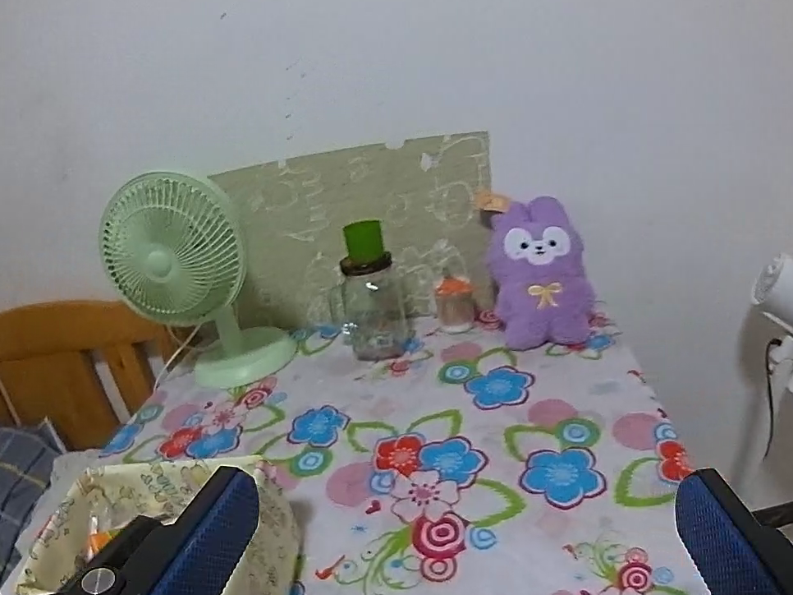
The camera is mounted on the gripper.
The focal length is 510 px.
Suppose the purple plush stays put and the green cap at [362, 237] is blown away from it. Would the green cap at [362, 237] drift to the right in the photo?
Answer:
no
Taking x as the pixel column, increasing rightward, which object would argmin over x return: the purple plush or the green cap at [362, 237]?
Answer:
the green cap
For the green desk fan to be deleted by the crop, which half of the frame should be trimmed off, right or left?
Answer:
left
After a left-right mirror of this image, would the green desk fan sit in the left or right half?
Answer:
right
